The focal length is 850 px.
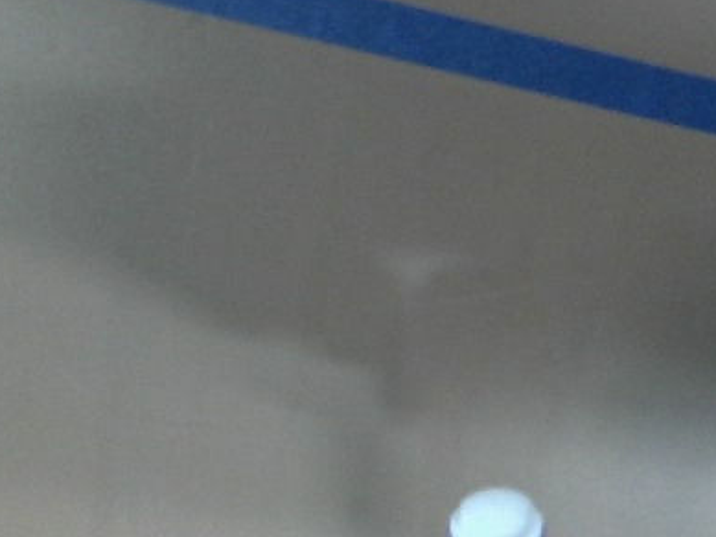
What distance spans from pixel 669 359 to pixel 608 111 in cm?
5.8

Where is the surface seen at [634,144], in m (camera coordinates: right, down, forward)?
(0.054, -0.025, 0.165)

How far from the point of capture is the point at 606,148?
0.17m

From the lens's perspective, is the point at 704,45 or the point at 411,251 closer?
the point at 704,45

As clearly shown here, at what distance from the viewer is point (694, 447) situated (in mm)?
191

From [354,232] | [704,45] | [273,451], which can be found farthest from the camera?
[273,451]

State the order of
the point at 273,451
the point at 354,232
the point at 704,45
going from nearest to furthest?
the point at 704,45
the point at 354,232
the point at 273,451

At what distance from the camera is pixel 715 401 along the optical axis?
0.19 meters

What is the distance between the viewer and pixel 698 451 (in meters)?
0.19

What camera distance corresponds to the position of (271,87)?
0.547 ft

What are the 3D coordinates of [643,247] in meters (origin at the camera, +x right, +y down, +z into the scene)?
(0.059, -0.004, 0.173)

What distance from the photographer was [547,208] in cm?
17.1

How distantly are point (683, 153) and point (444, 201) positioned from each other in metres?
0.05

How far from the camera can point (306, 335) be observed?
0.19 metres

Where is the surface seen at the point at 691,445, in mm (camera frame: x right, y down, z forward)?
(78, 41, 191)

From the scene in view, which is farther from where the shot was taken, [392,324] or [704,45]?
[392,324]

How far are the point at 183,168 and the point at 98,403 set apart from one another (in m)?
0.06

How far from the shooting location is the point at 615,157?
166 millimetres

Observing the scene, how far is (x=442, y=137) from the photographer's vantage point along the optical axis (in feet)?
0.55

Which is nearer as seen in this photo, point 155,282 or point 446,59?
point 446,59

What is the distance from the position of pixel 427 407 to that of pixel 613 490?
0.165 feet

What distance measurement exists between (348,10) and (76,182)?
0.07 meters

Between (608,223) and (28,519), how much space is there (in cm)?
15.4
